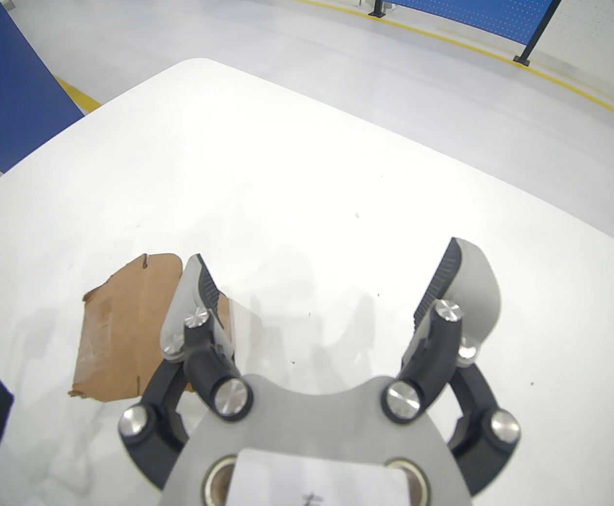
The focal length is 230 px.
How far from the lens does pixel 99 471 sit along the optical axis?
0.185m

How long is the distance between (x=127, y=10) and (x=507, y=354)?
442.8cm

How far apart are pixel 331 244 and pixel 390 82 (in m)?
1.923

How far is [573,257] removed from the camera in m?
0.270

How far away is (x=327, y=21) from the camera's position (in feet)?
7.004

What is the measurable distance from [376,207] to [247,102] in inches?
12.26

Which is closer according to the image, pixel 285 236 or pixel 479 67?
pixel 285 236

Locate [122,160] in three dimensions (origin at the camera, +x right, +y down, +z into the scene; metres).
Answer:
(-0.283, -0.143, 0.346)

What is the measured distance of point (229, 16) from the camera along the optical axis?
2.209 m

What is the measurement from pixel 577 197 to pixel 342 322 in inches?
68.75

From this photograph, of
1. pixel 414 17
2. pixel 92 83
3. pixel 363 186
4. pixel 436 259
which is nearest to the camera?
pixel 436 259

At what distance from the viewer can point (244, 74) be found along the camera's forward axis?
1.481 feet

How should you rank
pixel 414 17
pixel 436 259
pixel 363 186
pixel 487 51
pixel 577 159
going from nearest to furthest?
pixel 436 259, pixel 363 186, pixel 577 159, pixel 487 51, pixel 414 17

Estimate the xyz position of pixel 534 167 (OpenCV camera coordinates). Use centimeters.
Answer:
(132.5, -49.5, 123.2)

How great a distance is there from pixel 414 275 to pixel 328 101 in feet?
5.323

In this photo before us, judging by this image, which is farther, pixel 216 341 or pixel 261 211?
pixel 261 211

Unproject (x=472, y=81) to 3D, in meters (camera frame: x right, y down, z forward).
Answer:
(1.289, -1.333, 1.636)

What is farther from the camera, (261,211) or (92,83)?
(92,83)

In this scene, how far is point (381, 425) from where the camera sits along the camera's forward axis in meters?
0.053

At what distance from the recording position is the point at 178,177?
1.080 ft

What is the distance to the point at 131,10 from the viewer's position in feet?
7.941

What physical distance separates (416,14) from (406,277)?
123.42 inches

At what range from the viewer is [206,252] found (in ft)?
0.909
